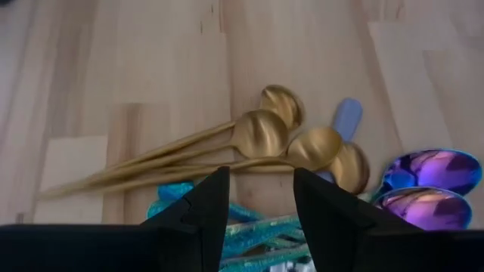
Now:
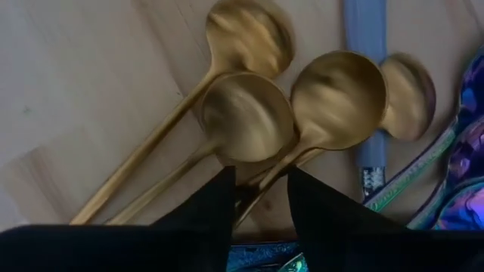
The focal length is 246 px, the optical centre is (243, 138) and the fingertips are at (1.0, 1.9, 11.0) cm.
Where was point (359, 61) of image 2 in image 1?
[332, 132]
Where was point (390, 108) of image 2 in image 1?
[340, 163]
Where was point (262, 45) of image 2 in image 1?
[285, 111]
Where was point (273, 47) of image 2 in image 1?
[291, 114]
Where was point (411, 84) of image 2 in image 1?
[356, 161]
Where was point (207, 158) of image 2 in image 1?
[227, 149]
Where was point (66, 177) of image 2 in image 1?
[145, 131]
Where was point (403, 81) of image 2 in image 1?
[352, 155]
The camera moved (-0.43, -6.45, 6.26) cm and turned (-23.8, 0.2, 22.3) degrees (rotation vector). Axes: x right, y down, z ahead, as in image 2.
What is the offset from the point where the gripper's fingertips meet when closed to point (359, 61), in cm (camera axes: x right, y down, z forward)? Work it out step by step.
Same point in image 1: (332, 132)
Lens distortion: small
With the camera's turn undone = (332, 132) rotated by (23.8, -0.2, -22.3) degrees = (311, -15)
Shift in y = -15 − 61 = -76 px
Pixels from centre = -15 − 138 = -153 px
Depth = (focal length × move down − pixels from centre × move ahead) / shift = (246 × (-6.45) − (-153) × 6.26) / (-76) = (-1586.7 − (-957.78)) / (-76) = -628.92 / (-76) = 8.3 cm
Right of the camera = (x − centre x) × depth / focal length = (359 − 243) × 8.3 / 246 = 3.9 cm
Down from the camera = (y − centre y) × depth / focal length = (61 − 138) × 8.3 / 246 = -2.6 cm
From the fingertips = (right, down, depth) − fingertips = (3.9, -2.6, 8.3) − (1.0, 1.9, 11.0) = (2.9, -4.5, -2.7) cm
Between the fingers? no
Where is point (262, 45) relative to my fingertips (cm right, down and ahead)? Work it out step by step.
Same point in image 1: (285, 111)
Lens distortion: small
With the camera's turn undone = (285, 111) rotated by (23.8, -0.2, -22.3) degrees = (253, -19)
Shift in y = -19 − 45 = -64 px
Pixels from centre = -19 − 138 = -157 px
Depth = (focal length × move down − pixels from centre × move ahead) / shift = (246 × (-6.45) − (-157) × 6.26) / (-64) = (-1586.7 − (-982.82)) / (-64) = -603.88 / (-64) = 9.4 cm
Right of the camera = (x − centre x) × depth / focal length = (262 − 243) × 9.4 / 246 = 0.7 cm
Down from the camera = (y − centre y) × depth / focal length = (45 − 138) × 9.4 / 246 = -3.6 cm
From the fingertips = (right, down, depth) − fingertips = (0.7, -3.6, 9.4) − (1.0, 1.9, 11.0) = (-0.3, -5.5, -1.6) cm
Between the fingers? no
